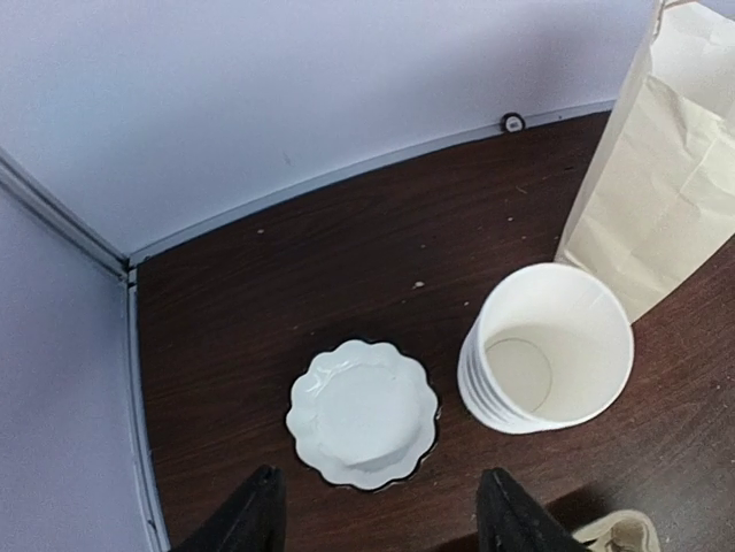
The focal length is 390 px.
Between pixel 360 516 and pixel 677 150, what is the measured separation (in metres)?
0.393

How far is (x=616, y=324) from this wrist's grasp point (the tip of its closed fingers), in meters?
0.171

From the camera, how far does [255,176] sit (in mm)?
482

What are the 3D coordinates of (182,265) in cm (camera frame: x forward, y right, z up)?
(47.5, -26.4, 3.0)

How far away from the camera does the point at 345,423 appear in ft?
1.153

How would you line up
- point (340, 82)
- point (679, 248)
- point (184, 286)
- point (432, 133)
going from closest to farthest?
1. point (679, 248)
2. point (340, 82)
3. point (184, 286)
4. point (432, 133)

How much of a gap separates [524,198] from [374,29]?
267 mm

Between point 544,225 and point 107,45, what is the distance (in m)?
0.520

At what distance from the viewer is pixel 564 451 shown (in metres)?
0.325

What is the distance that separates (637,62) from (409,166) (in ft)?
1.094

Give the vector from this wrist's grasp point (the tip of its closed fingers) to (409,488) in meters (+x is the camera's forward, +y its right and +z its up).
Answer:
(0.239, 0.029, -0.137)

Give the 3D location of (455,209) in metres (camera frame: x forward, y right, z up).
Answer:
(0.454, 0.094, 0.093)

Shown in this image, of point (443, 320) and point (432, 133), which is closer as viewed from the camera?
point (443, 320)

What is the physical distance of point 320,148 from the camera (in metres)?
0.478

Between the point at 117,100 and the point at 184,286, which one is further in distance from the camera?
the point at 184,286

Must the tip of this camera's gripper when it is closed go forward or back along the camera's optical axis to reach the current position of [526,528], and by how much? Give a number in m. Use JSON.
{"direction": "back", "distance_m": 0.032}

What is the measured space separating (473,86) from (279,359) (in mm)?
418

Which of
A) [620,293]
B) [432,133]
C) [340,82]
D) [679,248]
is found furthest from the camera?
[432,133]

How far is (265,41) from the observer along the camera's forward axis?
0.330 meters

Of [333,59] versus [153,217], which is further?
[153,217]

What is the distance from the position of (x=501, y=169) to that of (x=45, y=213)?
59.9 centimetres

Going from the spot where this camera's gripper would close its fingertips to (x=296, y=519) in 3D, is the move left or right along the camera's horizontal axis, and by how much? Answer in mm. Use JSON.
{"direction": "left", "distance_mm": 81}

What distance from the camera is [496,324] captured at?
0.816ft

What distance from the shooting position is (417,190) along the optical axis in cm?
47.4

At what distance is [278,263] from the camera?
454 mm

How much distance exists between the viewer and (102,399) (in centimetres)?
38.5

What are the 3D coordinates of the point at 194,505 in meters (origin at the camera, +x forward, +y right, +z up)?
(0.342, -0.199, -0.236)
